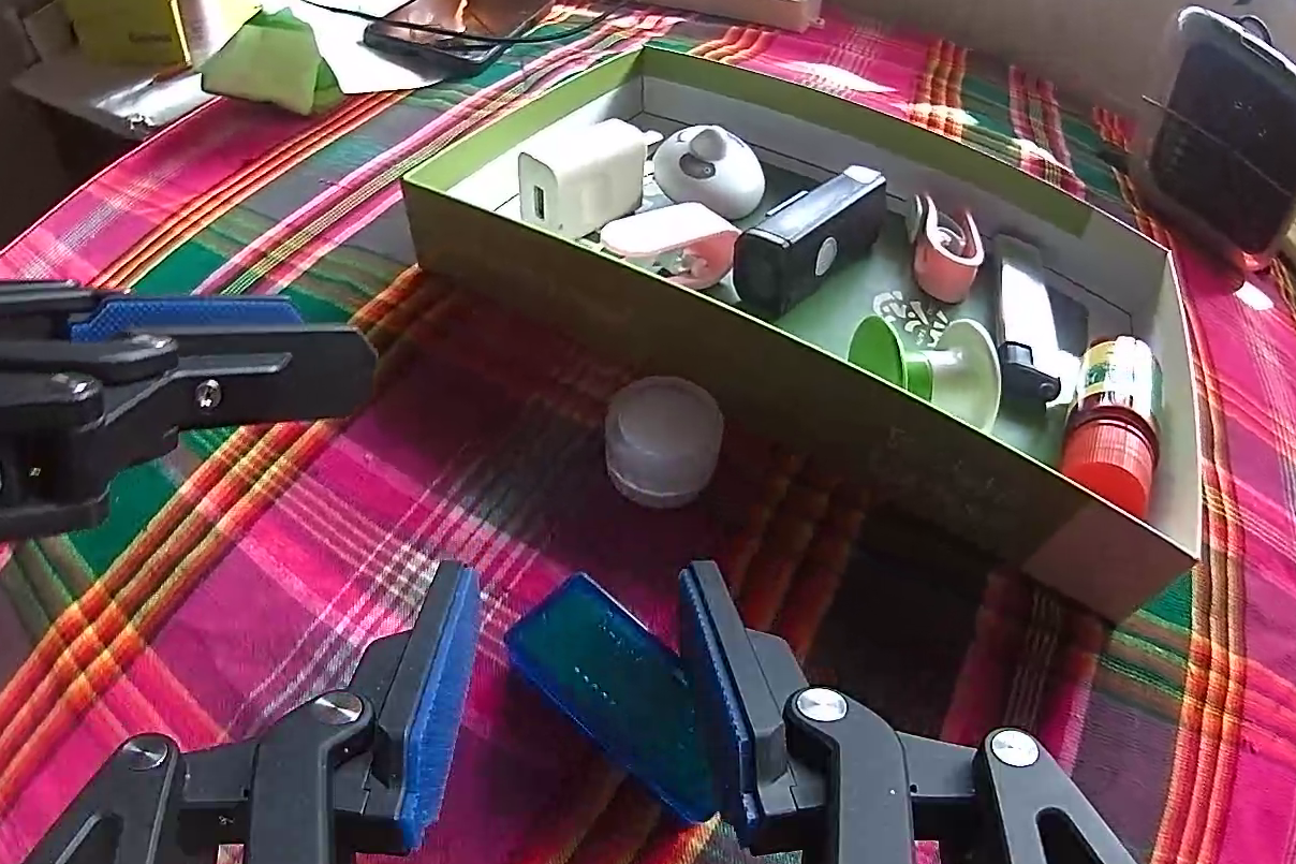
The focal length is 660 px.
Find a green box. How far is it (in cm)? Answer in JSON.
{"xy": [531, 263], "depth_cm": 17.5}
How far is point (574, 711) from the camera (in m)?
0.114
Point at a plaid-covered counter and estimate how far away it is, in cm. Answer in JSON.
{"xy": [232, 586], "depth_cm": 14.3}
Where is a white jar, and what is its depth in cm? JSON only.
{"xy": [664, 440], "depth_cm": 14.6}
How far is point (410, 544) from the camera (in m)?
0.151
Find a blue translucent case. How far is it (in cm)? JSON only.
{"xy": [624, 687], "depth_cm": 11.3}
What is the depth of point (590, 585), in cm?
12.2
